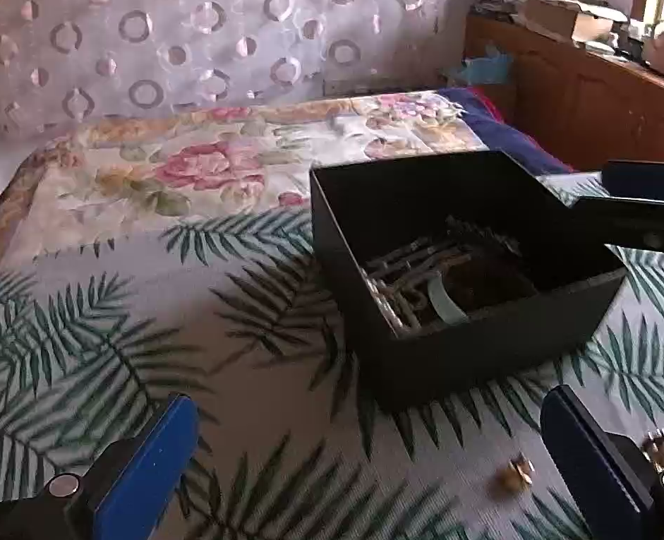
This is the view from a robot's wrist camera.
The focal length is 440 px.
Who's farther from the camera here, the point at <260, 389> or the black open box at <469, 348>?

The point at <260, 389> is the more distant one.

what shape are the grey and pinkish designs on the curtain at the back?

they're round, with some rings and some filled circles.

Work out how far the point at <346, 177> is from the camera's viewpoint. Measure in millimetres.

It's about 243 millimetres away.

From where this photo was taken, how far away is the floral quilt at <202, 164> in millimetres?

About 997 millimetres.

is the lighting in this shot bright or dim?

dim

Between the point at <567, 115> and the cluttered wooden ledge at <619, 87>, which is at greater depth?

The point at <567, 115> lies farther out.

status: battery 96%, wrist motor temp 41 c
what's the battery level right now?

the battery is at 96%.

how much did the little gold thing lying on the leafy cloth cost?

can't tell from a photo

